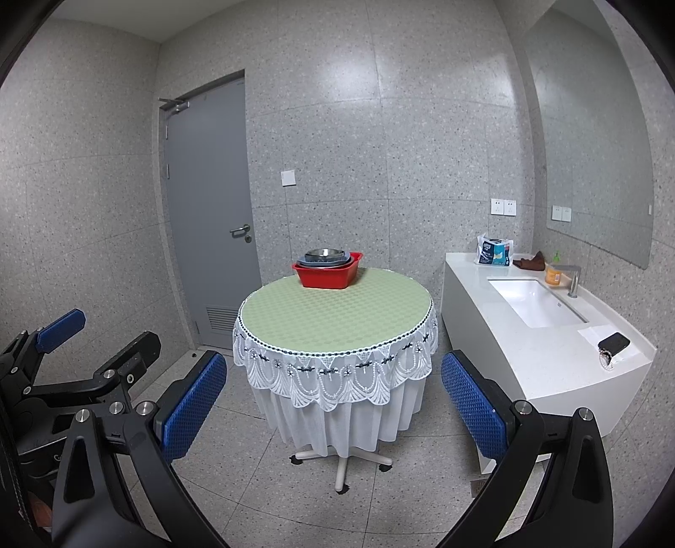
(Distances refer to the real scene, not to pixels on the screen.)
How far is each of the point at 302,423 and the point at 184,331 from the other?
187.4 cm

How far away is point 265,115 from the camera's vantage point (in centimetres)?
132.4

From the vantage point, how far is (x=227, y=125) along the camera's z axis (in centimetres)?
141.8

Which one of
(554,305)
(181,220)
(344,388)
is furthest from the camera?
(181,220)

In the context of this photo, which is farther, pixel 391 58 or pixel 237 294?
pixel 237 294

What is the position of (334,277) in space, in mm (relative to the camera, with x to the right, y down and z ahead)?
(0, -7, 842)

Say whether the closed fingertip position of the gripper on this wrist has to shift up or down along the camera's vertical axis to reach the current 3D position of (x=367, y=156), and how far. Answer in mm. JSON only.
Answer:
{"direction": "up", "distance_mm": 706}

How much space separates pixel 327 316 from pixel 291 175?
1032mm

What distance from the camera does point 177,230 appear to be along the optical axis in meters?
1.779

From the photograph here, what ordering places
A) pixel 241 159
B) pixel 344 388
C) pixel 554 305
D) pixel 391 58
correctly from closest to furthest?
pixel 344 388 → pixel 554 305 → pixel 391 58 → pixel 241 159

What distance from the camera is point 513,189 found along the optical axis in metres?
1.176

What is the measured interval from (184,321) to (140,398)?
31.82 inches

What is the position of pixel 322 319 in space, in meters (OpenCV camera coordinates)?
(-0.033, 0.107, 0.689)

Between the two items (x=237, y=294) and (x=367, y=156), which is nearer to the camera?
(x=367, y=156)

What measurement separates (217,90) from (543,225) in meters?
2.258

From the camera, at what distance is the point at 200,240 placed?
69.34 inches

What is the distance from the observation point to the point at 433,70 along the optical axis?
103.9cm

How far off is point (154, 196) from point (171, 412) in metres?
2.190

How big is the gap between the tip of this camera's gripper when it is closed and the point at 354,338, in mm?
479

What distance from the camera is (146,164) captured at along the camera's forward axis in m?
1.484

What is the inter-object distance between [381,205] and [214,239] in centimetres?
118.4

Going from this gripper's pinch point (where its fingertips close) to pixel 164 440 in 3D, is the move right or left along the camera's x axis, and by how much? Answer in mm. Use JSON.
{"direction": "left", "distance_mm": 54}

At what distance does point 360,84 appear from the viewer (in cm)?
117.2

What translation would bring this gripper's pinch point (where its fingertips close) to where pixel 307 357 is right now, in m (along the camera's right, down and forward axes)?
(-0.060, 0.135, 0.429)

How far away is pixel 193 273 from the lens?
74.22 inches

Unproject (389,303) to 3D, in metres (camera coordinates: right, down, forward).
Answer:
(0.158, 0.070, 0.743)

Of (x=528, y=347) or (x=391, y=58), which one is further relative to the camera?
(x=391, y=58)
